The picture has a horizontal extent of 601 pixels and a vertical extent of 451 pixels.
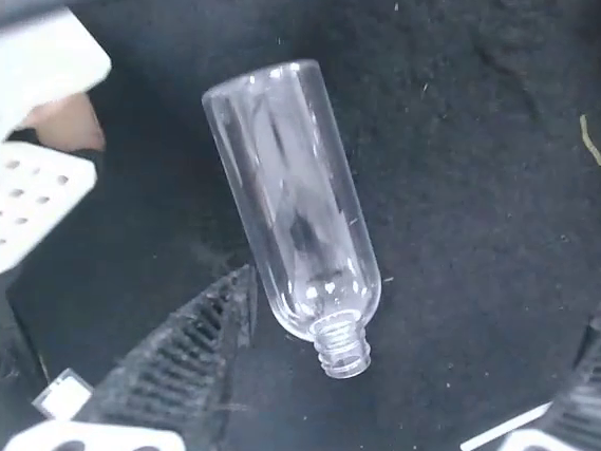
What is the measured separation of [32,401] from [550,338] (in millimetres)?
218

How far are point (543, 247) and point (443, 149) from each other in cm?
6.0

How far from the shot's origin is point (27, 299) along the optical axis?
0.190 meters

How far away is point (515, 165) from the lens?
0.638 feet

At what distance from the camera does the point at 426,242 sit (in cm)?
19.7

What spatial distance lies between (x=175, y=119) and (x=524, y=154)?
0.455 feet

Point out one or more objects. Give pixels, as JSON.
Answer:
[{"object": "uncapped bottle", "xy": [287, 194]}]

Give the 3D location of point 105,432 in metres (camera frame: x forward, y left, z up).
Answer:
(0.072, 0.029, -0.031)

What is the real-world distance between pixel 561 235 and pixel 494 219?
30mm

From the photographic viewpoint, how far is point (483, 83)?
0.619 feet

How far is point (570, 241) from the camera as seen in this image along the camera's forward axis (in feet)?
0.659

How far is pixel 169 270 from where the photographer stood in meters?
0.191

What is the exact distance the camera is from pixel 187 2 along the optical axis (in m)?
0.176

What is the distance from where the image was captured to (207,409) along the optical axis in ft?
0.279

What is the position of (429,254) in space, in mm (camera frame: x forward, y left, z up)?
(198, -53, -12)

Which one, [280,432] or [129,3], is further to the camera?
[280,432]
